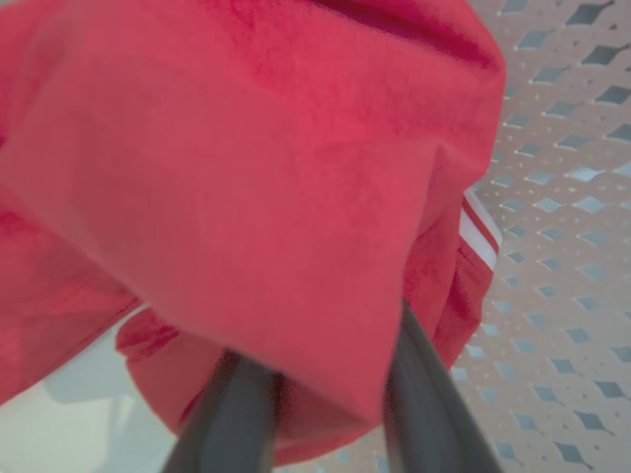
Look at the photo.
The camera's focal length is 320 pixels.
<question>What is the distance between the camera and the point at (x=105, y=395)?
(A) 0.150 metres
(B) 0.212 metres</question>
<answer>A</answer>
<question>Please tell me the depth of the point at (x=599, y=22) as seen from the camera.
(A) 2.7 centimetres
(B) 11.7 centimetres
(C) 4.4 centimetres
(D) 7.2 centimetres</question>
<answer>D</answer>
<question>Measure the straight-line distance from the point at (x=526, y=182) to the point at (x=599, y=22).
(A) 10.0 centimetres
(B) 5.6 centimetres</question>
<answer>B</answer>
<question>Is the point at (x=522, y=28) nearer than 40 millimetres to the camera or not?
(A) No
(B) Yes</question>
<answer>A</answer>
